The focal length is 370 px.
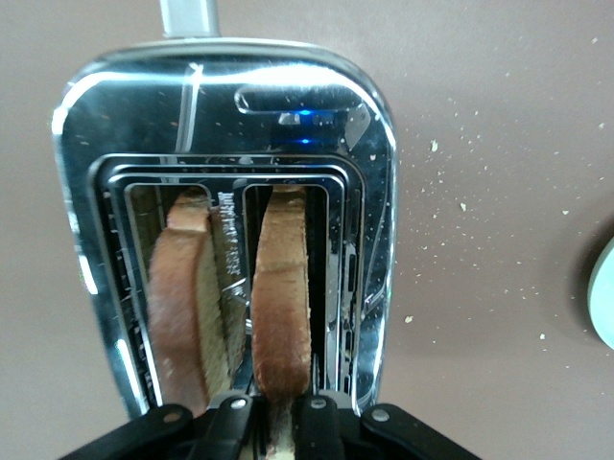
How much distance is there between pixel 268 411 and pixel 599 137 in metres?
0.364

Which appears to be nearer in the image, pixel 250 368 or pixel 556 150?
pixel 250 368

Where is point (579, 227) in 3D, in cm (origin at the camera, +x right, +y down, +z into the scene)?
(26.2, -0.6, 35.7)

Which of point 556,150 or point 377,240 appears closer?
point 377,240

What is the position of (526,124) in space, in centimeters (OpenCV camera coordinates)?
(18.9, -9.6, 32.2)

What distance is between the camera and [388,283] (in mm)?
179

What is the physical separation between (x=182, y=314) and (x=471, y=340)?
36.8cm

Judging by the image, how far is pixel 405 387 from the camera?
0.443 m

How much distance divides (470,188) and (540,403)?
300 mm

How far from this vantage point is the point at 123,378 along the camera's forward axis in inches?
8.02

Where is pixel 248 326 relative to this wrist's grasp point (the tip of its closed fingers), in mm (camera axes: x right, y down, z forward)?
(-21, -15, 27)

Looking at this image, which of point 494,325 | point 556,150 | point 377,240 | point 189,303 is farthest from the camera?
point 494,325

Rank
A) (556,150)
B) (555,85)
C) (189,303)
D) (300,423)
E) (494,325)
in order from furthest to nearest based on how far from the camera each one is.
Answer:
(494,325), (556,150), (555,85), (189,303), (300,423)

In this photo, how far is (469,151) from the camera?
0.332m

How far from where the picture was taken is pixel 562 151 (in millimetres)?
330

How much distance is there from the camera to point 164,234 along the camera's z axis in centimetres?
15.2

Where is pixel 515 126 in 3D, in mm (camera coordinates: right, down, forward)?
(180, -95, 323)

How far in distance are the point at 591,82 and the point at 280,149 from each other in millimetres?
306

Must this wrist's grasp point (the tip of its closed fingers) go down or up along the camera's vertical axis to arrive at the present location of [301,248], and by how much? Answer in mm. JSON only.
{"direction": "up", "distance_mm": 57}

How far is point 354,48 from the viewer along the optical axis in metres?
0.302

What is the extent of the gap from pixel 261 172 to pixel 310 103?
0.114ft

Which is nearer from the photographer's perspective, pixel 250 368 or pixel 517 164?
pixel 250 368

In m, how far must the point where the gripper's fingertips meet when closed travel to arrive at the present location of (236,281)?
0.049

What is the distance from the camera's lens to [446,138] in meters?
0.328

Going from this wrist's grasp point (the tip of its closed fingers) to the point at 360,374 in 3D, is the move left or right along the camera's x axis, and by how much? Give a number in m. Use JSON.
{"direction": "right", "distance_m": 0.037}

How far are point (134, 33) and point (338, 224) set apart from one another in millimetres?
261

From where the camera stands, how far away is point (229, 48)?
0.465ft
